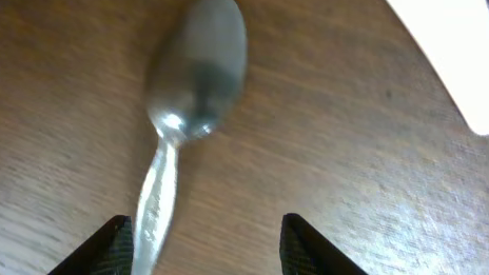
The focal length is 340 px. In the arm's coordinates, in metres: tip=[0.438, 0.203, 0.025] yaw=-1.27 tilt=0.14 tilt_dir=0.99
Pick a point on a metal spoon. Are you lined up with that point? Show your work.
Metal spoon: pixel (191, 69)
Spot straight below the gripper: (214, 172)
Error right in the picture ≈ -0.006 m
Error up in the picture ≈ 0.042 m
Picture right, in the arm's axes = (cos(yaw), sin(yaw)) = (cos(-1.27), sin(-1.27)) = (0.296, -0.955)
Picture up, in the arm's axes = (-sin(yaw), cos(yaw)) = (0.955, 0.296)
Move = error right × picture right + error up × picture up = -0.006 × (0.296, -0.955) + 0.042 × (0.955, 0.296) = (0.038, 0.018) m
New position = tip + move = (0.438, 0.203) + (0.038, 0.018) = (0.476, 0.221) m
Length of the move = √(0.038² + 0.018²) = 0.042 m
Lined up (within 0.02 m)? 0.042 ≥ 0.02, so no
